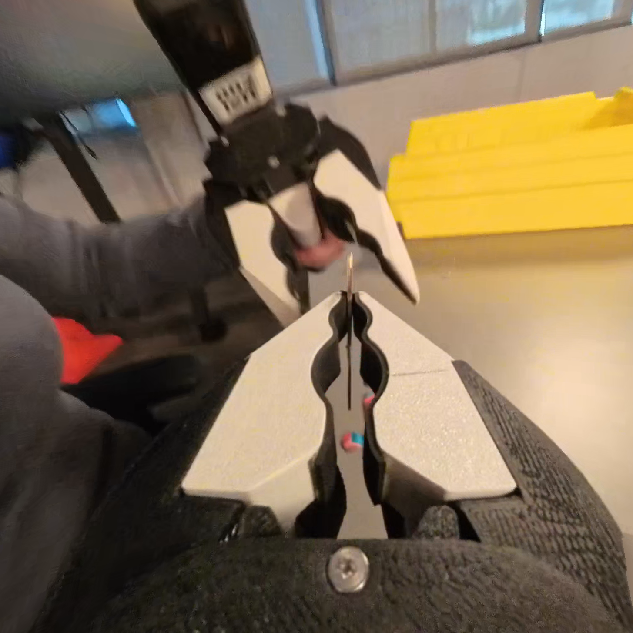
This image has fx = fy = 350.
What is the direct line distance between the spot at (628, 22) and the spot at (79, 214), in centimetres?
The vector from the spot at (628, 22) to the spot at (79, 214) has a length of 427.8 centimetres.
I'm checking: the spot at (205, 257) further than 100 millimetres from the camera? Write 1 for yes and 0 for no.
1
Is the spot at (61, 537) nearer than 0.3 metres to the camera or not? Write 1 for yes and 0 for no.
1
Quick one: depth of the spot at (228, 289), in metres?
The camera is separated from the spot at (228, 289) by 2.009 metres.
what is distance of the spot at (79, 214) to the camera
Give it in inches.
In this image, the depth of the spot at (79, 214) is roughly 112.2 inches.
